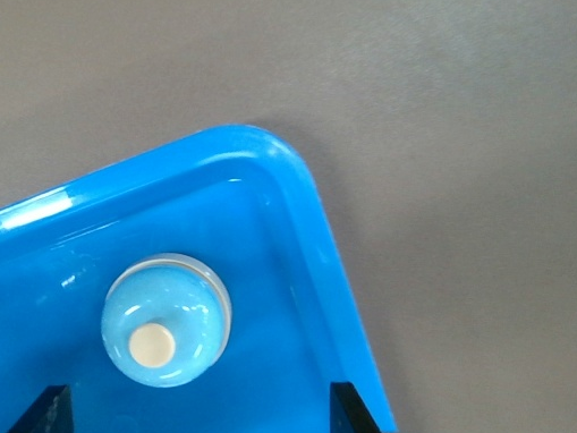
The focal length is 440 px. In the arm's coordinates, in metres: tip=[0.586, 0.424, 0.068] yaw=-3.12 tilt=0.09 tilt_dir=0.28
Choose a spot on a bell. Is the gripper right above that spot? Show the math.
Bell: pixel (167, 322)
Spot straight below the gripper: (211, 352)
Offset right in the picture: about -0.018 m
Offset up in the picture: about 0.016 m
Picture right, in the arm's axes = (cos(yaw), sin(yaw)) = (cos(-3.12), sin(-3.12)) = (-1.000, -0.022)
Picture up, in the arm's axes = (-sin(yaw), cos(yaw)) = (0.022, -1.000)
Move = offset right * picture right + offset up * picture up = -0.018 * (-1.000, -0.022) + 0.016 * (0.022, -1.000) = (0.018, -0.016) m
Goal = tip + move = (0.586, 0.424) + (0.018, -0.016) = (0.604, 0.408) m
Distance to move = sqrt(0.018^2 + (-0.016)^2) = 0.024 m
Lined up (within 0.02 m)? 0.024 >= 0.02, so no
